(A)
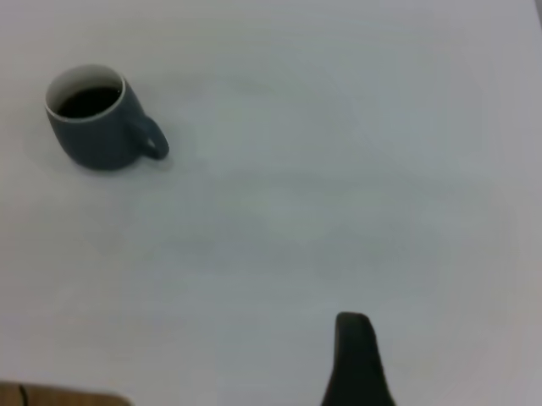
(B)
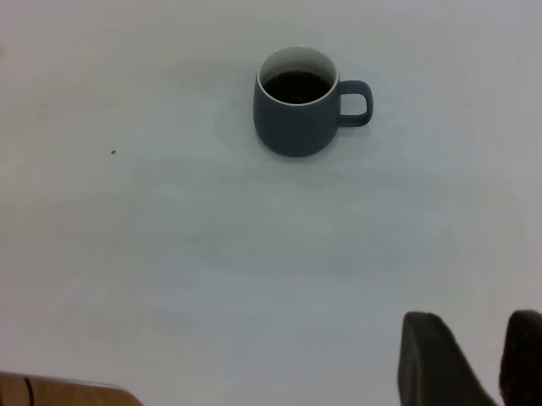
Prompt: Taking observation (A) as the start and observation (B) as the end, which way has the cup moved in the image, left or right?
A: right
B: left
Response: A

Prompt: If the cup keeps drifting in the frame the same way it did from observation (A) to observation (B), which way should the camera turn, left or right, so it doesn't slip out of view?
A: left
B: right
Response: B

